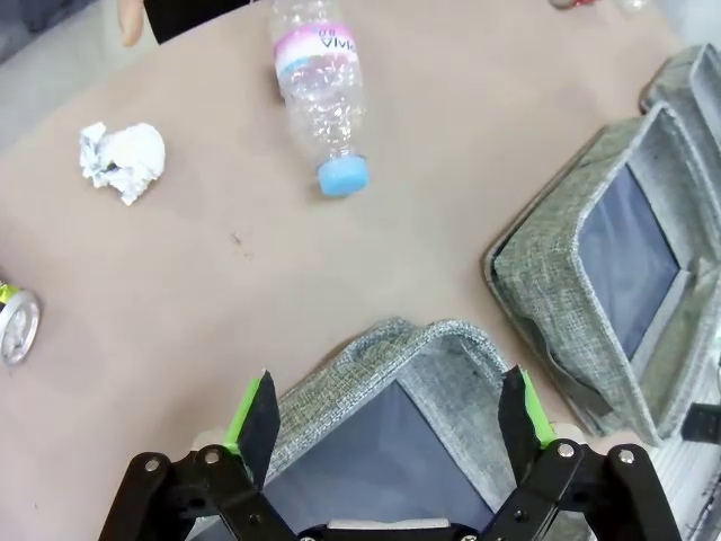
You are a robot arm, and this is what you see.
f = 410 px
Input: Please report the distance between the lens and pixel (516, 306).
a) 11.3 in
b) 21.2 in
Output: a)
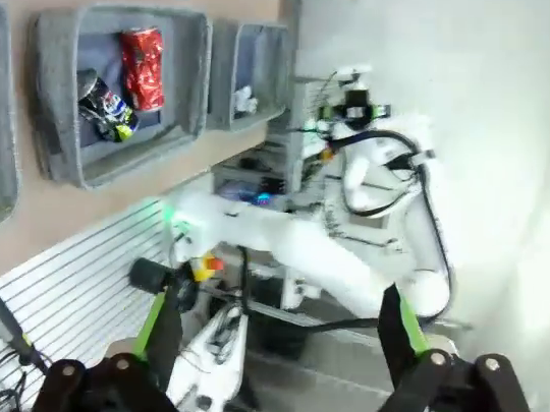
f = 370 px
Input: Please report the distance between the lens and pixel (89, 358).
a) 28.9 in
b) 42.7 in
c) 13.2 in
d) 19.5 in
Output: a)
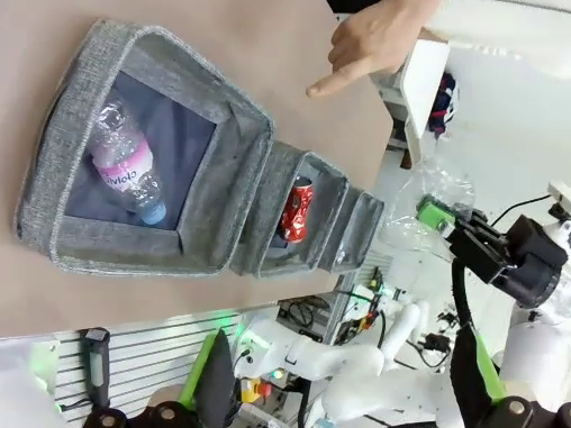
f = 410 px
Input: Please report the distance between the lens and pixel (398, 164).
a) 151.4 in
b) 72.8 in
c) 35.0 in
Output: a)
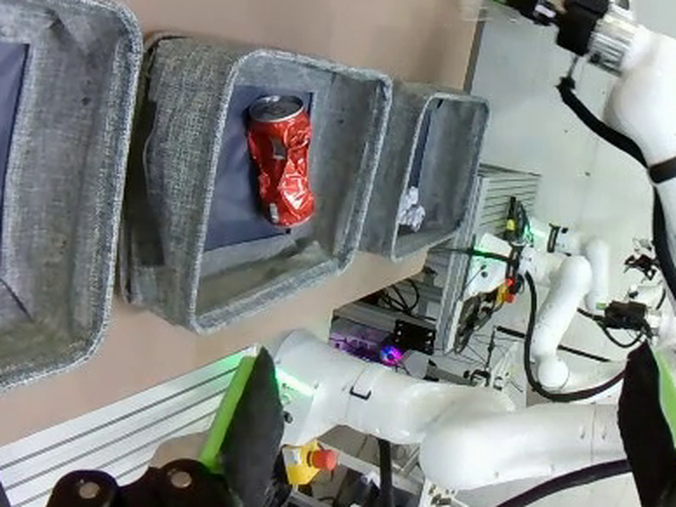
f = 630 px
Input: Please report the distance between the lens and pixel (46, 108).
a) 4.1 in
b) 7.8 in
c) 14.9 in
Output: c)
